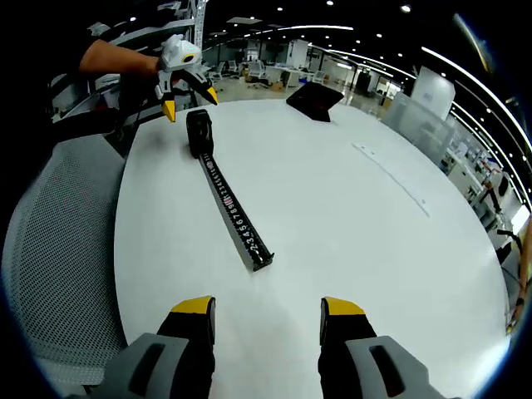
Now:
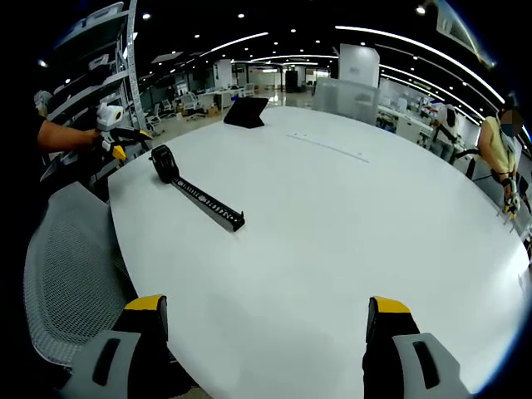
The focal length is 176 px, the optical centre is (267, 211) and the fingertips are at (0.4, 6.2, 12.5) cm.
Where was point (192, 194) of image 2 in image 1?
[218, 189]
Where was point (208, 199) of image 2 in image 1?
[235, 206]
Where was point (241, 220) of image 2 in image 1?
[268, 261]
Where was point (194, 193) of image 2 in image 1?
[220, 188]
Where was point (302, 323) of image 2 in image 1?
out of view
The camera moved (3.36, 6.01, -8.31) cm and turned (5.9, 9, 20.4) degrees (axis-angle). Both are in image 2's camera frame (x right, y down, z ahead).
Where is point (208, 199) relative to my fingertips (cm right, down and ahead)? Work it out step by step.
Same point in image 1: (235, 206)
Lens distortion: small
Without the rotation = (235, 206) rotated by (-5.9, -9, -20.4) degrees = (209, 241)
Shift in y = 241 − 199 = 42 px
Pixels from centre = 241 − 211 = 30 px
Depth = (focal length × move down − pixels from centre × move ahead) / shift = (176 × 6.01 − 30 × (-8.31)) / 42 = (1057.76 − (-249.3)) / 42 = 1307.06 / 42 = 31.1 cm
Right of the camera ≈ -11.0 cm
Down from the camera ≈ -2.3 cm
From the fingertips = (right, down, depth) − fingertips = (-11.0, -2.3, 31.1) − (0.4, 6.2, 12.5) = (-11.4, -8.5, 18.6) cm
Is that point where the fingertips would close? no
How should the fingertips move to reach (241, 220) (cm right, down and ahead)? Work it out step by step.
Same point in image 1: (268, 261)
Lens distortion: small
Without the rotation = (268, 261) rotated by (-5.9, -9, -20.4) degrees = (262, 282)
Shift in y = 282 − 220 = 62 px
Pixels from centre = 282 − 211 = 71 px
Depth = (focal length × move down − pixels from centre × move ahead) / shift = (176 × 6.01 − 71 × (-8.31)) / 62 = (1057.76 − (-590.01)) / 62 = 1647.77 / 62 = 26.6 cm
Right of the camera = (x − centre x) × depth / focal length = (241 − 267) × 26.6 / 176 = -3.9 cm
Down from the camera = (y − centre y) × depth / focal length = (220 − 211) × 26.6 / 176 = 1.4 cm
From the fingertips = (right, down, depth) − fingertips = (-3.9, 1.4, 26.6) − (0.4, 6.2, 12.5) = (-4.3, -4.8, 14.1) cm
Is that point where the fingertips would close? no
